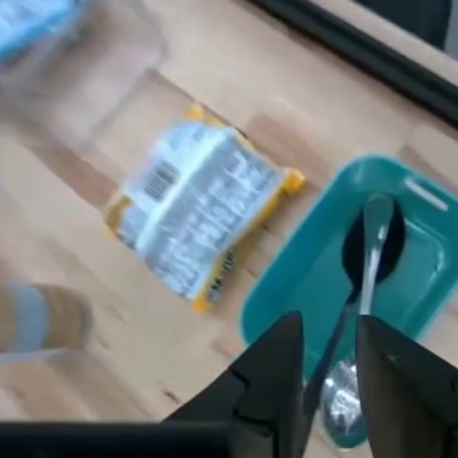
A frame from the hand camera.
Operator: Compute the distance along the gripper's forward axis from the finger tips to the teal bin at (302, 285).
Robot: 0.220 metres
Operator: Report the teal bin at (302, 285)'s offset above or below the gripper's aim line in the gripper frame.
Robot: 0.087 metres down
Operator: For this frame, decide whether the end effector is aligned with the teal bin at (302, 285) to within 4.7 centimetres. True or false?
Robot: false
